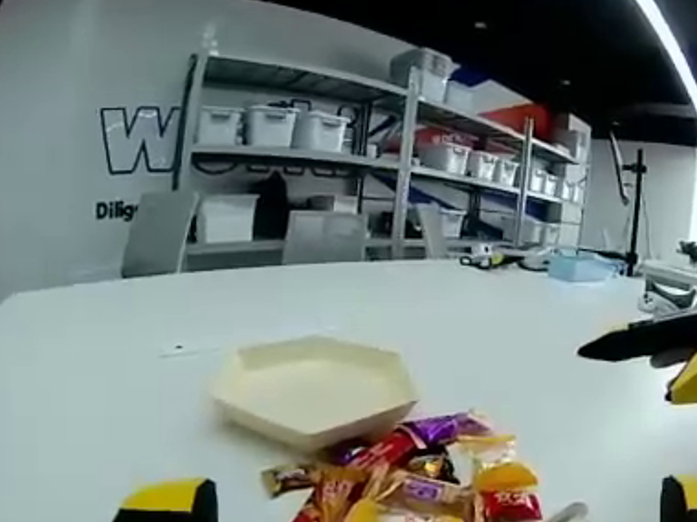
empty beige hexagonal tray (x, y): x=312, y=391
